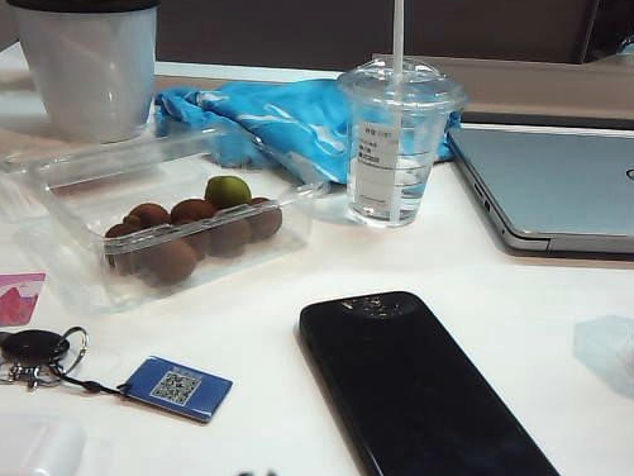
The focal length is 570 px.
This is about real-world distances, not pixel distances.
Going straight from point (190,474) to point (384,327) covers fourteen centimetres.
The camera's distance to point (190,474) comes out to twenty-five centimetres.
The distance from the camera to point (384,327) is thirty-three centimetres.
Measured in 3D, the distance from point (130,186) to point (266,187) is eleven centimetres.
From where the picture was taken, point (94,463) is about twenty-five centimetres away.
The camera sees point (130,186) at a depth of forty-nine centimetres.
